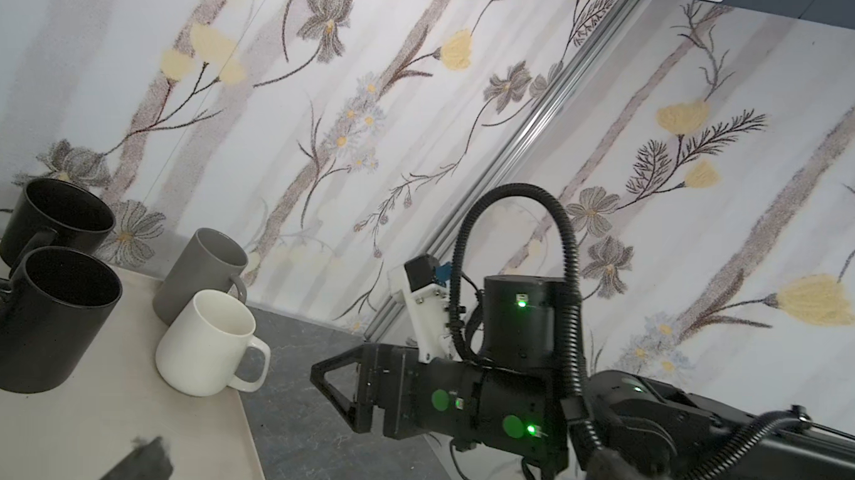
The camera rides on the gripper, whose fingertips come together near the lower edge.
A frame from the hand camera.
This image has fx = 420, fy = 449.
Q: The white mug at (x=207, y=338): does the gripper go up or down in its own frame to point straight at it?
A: down
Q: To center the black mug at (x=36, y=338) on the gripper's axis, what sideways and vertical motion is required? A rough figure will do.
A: left by 280 millimeters, then down by 149 millimeters
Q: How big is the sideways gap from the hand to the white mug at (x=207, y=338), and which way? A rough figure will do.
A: left by 182 millimeters
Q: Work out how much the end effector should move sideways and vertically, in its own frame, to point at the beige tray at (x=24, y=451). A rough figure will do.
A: left by 277 millimeters, then down by 212 millimeters
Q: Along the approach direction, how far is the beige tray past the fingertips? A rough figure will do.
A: 165 millimeters
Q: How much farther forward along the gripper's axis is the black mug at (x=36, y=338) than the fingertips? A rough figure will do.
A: 217 millimeters
